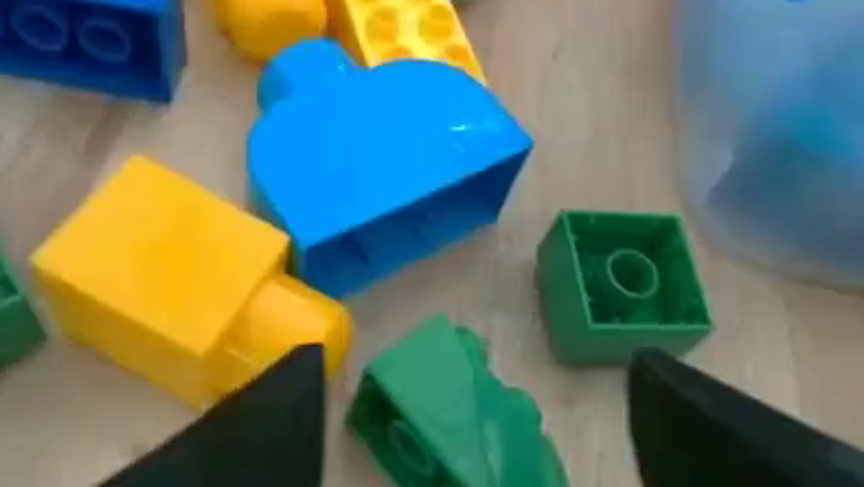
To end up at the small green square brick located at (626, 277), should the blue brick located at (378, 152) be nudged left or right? right
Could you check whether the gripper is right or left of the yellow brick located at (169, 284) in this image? right
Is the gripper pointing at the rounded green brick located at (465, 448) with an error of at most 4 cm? yes
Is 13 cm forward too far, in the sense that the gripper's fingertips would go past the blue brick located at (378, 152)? yes
